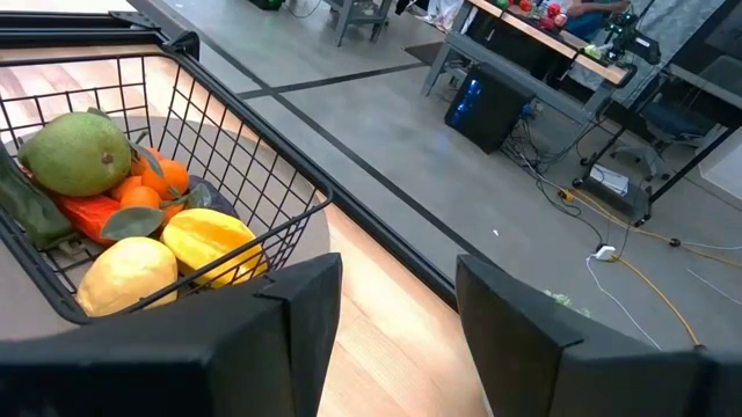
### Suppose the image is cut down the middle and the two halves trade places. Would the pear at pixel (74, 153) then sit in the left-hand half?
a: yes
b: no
b

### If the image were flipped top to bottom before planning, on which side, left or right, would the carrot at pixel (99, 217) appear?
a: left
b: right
a

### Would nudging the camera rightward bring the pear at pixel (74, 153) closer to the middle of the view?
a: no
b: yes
a

